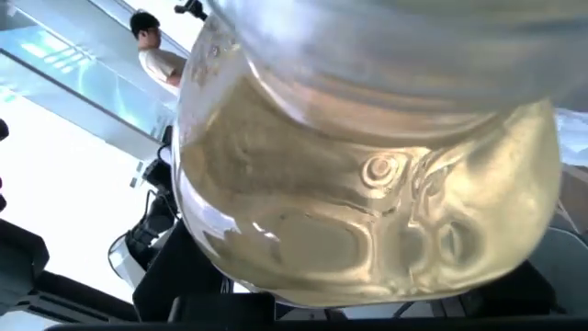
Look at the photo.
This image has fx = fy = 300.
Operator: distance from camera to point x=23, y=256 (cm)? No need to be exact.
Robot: 31 cm
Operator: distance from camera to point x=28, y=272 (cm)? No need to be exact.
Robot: 32 cm
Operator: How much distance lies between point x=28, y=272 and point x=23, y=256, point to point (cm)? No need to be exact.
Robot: 2 cm
